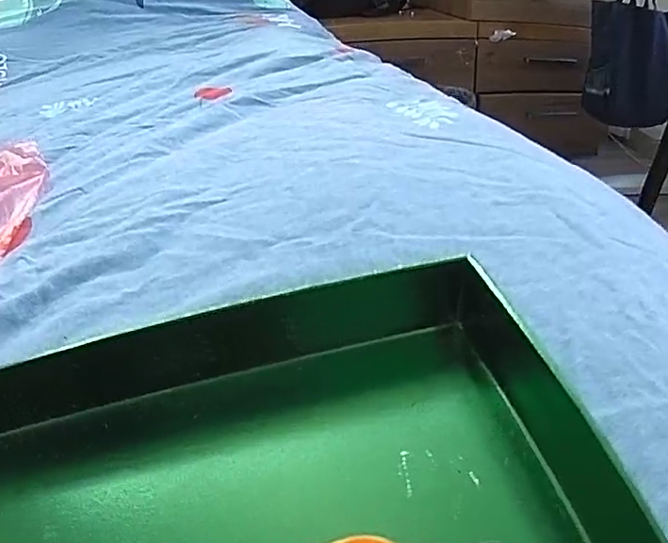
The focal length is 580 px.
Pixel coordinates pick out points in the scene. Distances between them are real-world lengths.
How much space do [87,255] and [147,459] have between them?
0.516 feet

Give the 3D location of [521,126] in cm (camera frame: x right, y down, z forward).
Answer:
(53.0, -43.6, 158.3)

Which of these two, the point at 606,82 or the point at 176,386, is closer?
the point at 176,386

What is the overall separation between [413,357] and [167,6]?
1.09 metres

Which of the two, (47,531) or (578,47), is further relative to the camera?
(578,47)

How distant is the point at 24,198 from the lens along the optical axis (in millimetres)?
389

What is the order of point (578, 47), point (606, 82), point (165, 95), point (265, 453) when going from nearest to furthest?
1. point (265, 453)
2. point (165, 95)
3. point (606, 82)
4. point (578, 47)

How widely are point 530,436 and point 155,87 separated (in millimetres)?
607

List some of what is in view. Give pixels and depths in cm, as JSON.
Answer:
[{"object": "green tray", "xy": [120, 424], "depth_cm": 19.9}]

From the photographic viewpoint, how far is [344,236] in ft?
0.97

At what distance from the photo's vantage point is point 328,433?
7.47 inches

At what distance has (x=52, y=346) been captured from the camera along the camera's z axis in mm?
243

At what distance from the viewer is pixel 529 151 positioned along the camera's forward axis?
409mm

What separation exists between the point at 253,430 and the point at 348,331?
5.3cm

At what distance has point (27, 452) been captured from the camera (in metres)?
0.19

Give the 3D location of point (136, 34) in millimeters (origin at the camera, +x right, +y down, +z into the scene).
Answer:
(-358, -461, 984)

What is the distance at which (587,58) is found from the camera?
1.52 meters

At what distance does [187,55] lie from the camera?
2.621 feet
